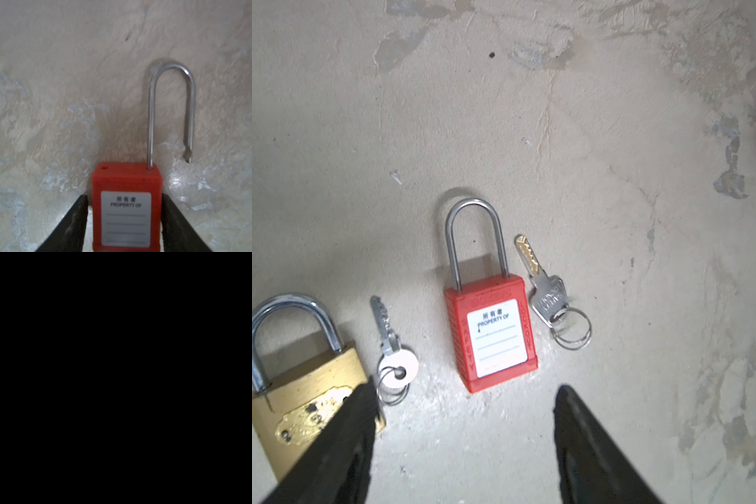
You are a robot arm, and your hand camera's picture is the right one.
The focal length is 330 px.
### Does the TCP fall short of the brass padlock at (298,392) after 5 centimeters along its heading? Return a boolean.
false

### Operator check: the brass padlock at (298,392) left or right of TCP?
left

